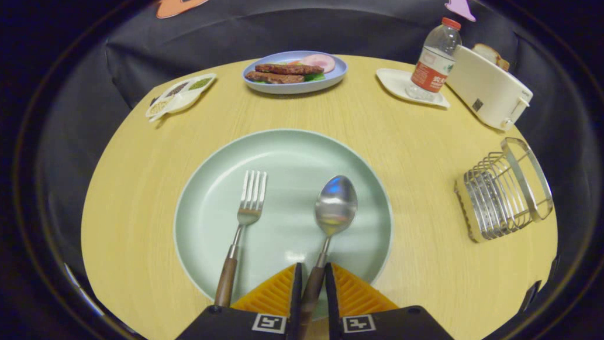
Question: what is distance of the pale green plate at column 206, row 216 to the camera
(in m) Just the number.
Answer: 0.173

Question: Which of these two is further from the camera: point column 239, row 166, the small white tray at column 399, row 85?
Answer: small white tray at column 399, row 85

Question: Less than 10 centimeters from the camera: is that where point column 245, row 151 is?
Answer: Nope

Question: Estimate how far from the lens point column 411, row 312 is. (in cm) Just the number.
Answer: 5.1

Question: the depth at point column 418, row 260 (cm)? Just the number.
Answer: 14.2

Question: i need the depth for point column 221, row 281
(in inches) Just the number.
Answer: 4.4

